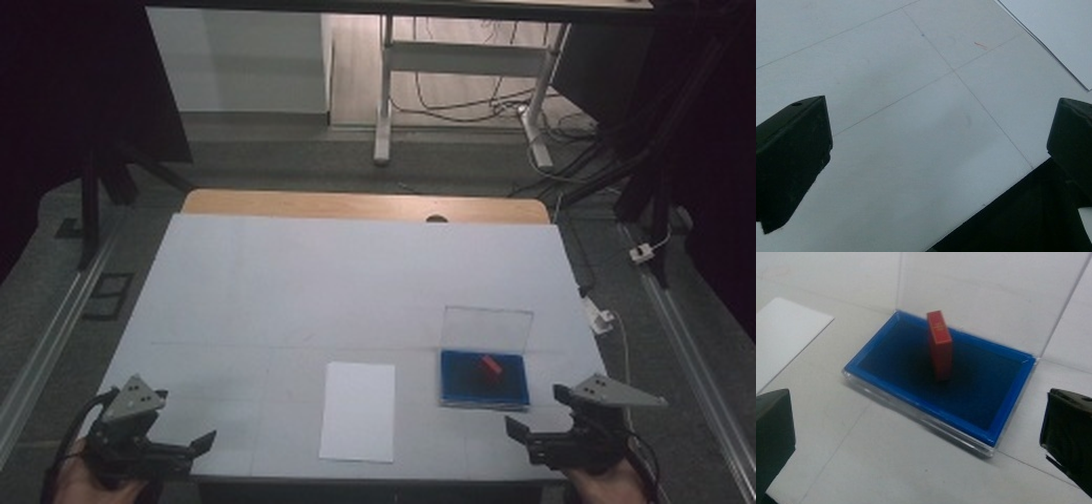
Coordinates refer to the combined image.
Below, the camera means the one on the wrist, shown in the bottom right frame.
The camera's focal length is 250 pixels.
Operator: Depth of the red stamp at 939,345 from the viewer?
Robot: 16.7 centimeters
Operator: Any idea how far the red stamp at 939,345 is from the point at 837,432?
Robot: 10.7 centimeters
Operator: How far apart are the point at 806,498 and the point at 1052,320 in real space, point to point?
Robot: 23.1 centimeters
